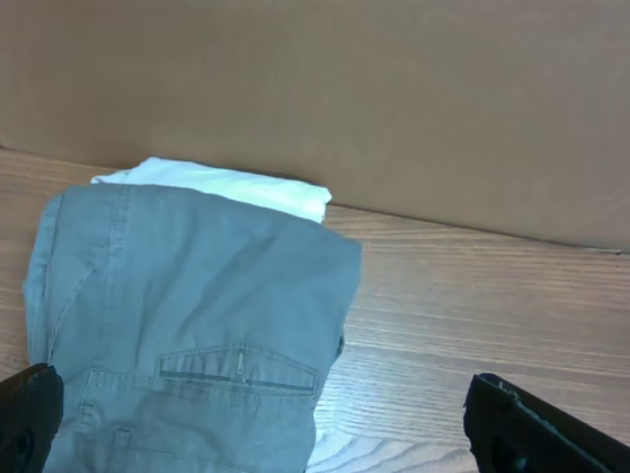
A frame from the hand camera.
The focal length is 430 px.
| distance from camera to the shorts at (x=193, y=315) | 34.6cm. |
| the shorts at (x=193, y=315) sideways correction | Left by 5.9cm. |
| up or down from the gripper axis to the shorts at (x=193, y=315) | Down. |
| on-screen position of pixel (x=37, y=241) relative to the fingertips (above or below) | Above. |
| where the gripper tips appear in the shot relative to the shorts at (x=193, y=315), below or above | Below. |
